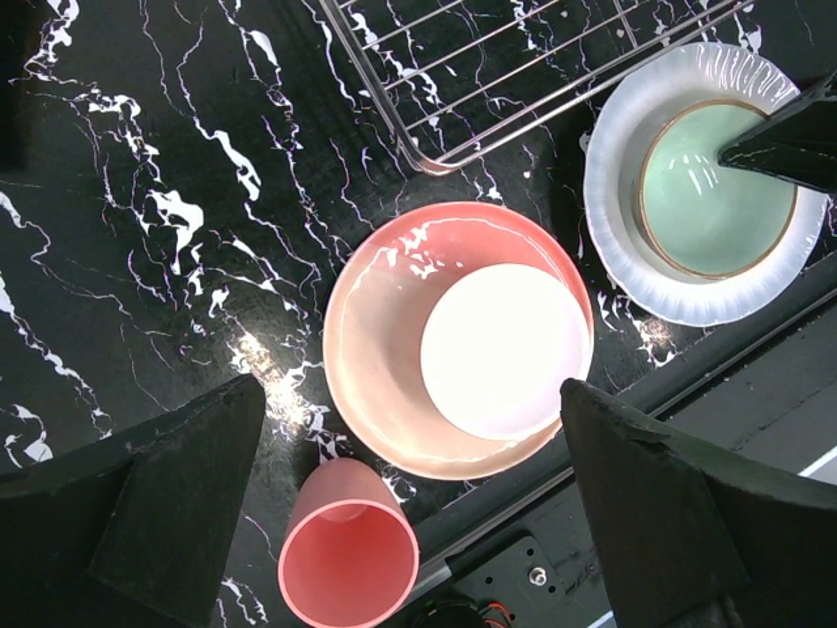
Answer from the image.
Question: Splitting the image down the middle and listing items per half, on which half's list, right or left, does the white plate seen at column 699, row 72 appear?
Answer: Right

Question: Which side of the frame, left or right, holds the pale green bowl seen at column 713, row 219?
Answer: Right

